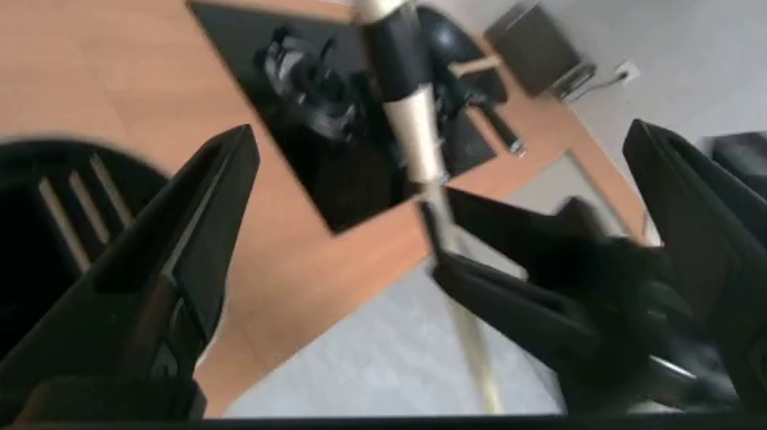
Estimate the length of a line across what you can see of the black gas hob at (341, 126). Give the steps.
Real size ≈ 39.5 cm
Opposite edges: (268, 12), (392, 206)
Size in pixels = sqrt((392 - 268)^2 + (206 - 12)^2) = 230 px
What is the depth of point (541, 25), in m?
1.812
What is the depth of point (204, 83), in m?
0.627
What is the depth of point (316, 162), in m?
0.710
